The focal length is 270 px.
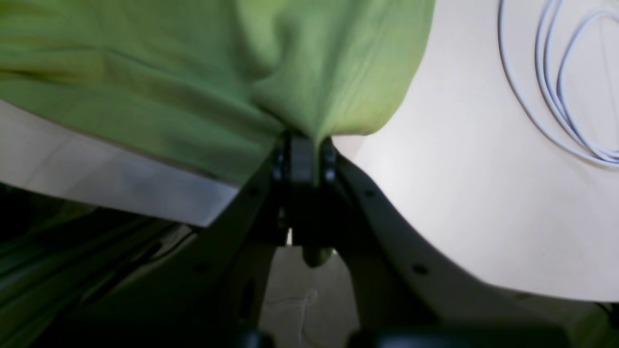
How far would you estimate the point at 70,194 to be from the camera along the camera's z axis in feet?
0.75

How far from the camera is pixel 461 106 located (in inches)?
8.67

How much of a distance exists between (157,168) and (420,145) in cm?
22.6

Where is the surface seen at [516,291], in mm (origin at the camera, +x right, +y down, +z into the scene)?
(194, 110, 247)

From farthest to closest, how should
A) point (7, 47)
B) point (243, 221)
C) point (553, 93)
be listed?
point (553, 93) → point (7, 47) → point (243, 221)

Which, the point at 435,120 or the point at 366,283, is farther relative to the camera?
the point at 435,120

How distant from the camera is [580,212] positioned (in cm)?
23.7

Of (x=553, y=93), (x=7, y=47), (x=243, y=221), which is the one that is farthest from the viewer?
(x=553, y=93)

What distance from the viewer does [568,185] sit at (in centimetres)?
23.3

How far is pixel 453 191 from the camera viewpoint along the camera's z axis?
0.760 ft

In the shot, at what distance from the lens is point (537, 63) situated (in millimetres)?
215

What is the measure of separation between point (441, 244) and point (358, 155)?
11.2 centimetres

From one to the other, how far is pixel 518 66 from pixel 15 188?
17.45 inches

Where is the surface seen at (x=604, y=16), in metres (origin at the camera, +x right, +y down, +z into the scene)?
(0.242, -0.130, 0.211)

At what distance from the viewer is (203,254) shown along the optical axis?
0.06 meters

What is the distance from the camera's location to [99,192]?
230 mm

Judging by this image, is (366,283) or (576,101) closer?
(366,283)

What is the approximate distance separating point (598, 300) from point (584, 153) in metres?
0.15

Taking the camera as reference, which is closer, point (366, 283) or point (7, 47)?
point (366, 283)

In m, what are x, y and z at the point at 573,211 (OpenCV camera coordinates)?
(0.238, 0.034, 0.236)

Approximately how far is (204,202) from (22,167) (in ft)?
0.53

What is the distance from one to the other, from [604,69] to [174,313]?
1.115 ft

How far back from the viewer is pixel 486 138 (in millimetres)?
225
